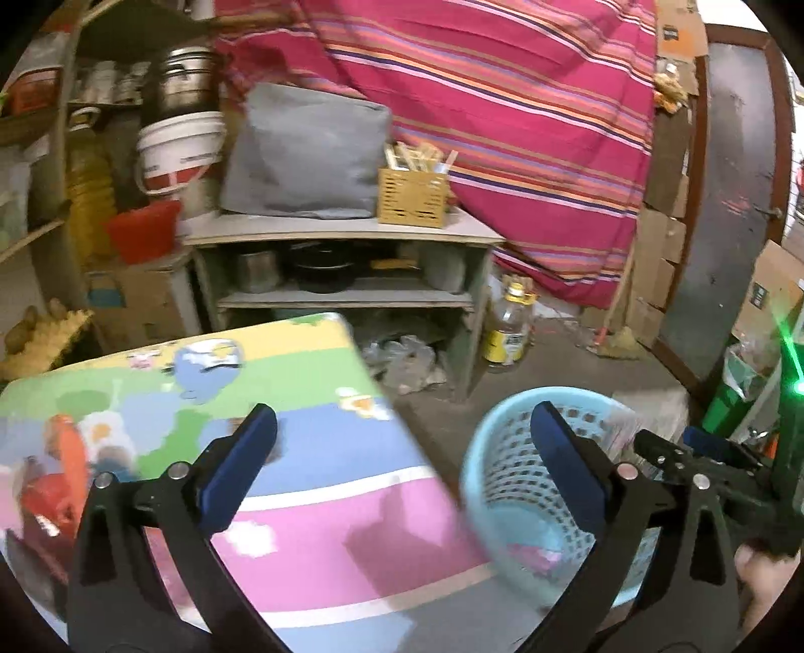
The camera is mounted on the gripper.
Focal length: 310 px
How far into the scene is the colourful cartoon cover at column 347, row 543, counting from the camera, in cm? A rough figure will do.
19
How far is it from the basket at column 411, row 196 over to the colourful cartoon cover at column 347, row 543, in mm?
675
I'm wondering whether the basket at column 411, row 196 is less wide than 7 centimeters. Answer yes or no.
No.
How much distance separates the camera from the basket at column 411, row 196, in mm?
682
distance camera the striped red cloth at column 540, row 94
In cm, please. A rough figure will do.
85
